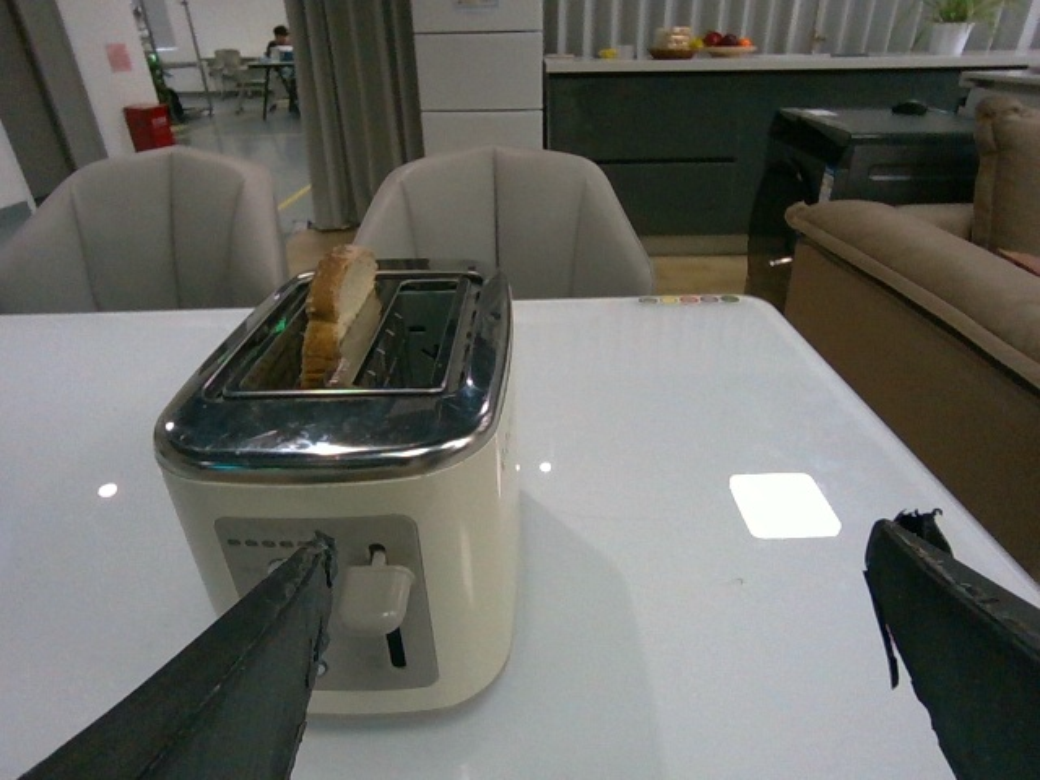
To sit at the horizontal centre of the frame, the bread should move right.
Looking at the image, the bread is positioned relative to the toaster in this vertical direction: up.
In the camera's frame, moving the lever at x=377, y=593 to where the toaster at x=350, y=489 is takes 0.4 inches to the left, 1.6 inches up and 0.0 inches back.
